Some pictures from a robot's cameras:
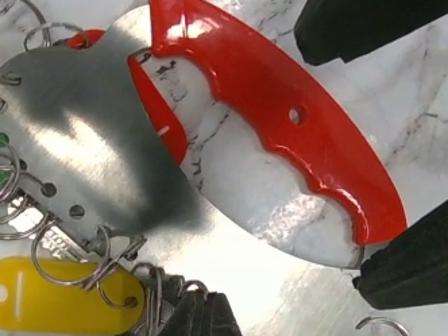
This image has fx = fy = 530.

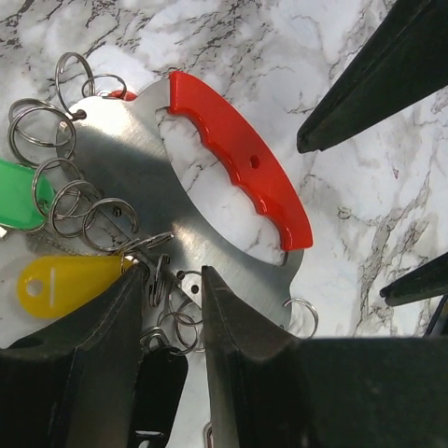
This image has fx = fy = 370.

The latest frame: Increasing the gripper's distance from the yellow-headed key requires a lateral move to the right.
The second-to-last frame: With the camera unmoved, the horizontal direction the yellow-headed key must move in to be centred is right.
